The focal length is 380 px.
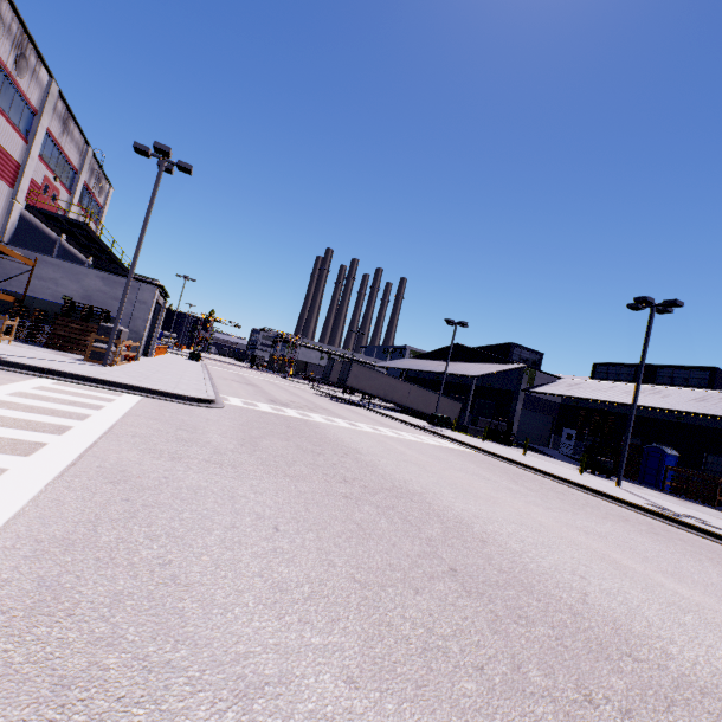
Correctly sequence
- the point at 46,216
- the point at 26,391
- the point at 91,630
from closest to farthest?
the point at 91,630 → the point at 26,391 → the point at 46,216

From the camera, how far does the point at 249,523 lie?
5014mm

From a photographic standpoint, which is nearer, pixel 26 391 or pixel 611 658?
pixel 611 658

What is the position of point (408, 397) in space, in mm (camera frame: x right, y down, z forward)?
(5449, 4173, 43109)

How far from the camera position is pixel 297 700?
251 cm

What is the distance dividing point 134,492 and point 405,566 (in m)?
3.74

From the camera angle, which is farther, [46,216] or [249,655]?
[46,216]

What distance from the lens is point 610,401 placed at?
30276 millimetres

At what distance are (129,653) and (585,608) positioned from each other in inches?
208

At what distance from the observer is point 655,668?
13.1 feet

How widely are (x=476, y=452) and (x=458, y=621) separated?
19049 mm

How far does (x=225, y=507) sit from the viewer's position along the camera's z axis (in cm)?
536

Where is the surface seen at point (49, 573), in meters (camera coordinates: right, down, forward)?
(-2.59, 1.77, 3.12)

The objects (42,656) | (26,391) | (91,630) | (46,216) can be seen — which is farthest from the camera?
(46,216)

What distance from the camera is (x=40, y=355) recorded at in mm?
14959

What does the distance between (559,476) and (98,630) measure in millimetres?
19056

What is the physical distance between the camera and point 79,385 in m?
12.1

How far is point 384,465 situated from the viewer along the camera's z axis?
1127 cm

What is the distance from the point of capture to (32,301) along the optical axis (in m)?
22.0

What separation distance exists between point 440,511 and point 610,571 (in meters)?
3.04

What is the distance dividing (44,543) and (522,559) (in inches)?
254

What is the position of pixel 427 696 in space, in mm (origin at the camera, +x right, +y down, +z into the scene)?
(499, 2508, 2827)

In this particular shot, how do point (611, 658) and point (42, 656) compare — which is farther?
point (611, 658)
